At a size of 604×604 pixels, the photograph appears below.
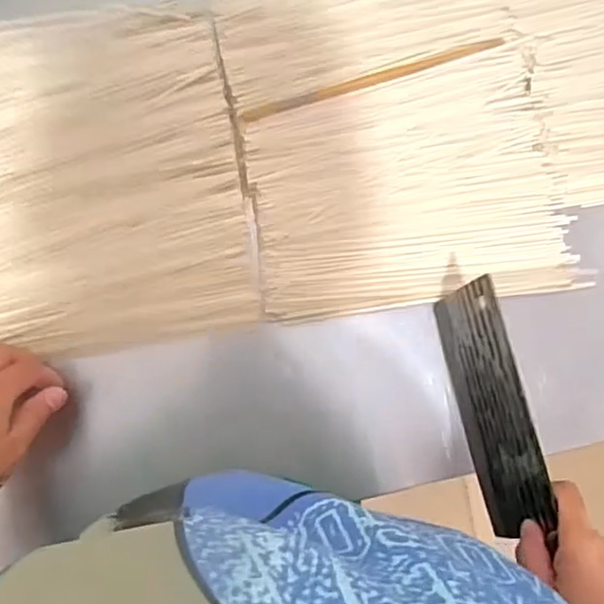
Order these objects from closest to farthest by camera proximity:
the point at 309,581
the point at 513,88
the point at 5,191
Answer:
1. the point at 309,581
2. the point at 5,191
3. the point at 513,88

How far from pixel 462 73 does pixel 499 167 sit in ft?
0.281

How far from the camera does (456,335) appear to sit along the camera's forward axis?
519mm

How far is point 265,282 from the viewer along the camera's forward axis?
1.732ft

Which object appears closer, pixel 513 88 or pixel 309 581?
pixel 309 581

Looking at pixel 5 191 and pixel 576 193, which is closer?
pixel 5 191

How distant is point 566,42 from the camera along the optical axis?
0.548 m

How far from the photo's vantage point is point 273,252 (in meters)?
0.531

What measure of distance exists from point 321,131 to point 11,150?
9.60 inches

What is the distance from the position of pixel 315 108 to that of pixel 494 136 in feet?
0.505

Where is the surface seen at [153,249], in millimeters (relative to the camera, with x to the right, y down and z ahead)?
(-122, -43, 533)

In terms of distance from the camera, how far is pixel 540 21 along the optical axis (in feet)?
1.803

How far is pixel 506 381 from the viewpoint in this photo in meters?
0.465

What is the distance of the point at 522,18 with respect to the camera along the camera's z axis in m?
0.551

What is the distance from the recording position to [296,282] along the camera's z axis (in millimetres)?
532

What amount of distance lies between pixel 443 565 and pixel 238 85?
420 mm

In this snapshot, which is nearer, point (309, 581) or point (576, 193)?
point (309, 581)

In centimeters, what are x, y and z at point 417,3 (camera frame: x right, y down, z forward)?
(9.7, -25.1, 54.8)

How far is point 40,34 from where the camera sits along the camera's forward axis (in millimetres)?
513

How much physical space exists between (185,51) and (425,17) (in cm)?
20.3

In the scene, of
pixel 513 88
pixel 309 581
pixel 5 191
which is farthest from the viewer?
pixel 513 88

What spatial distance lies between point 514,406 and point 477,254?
14.4cm

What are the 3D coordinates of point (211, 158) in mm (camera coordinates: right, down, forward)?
(-73, -116, 526)
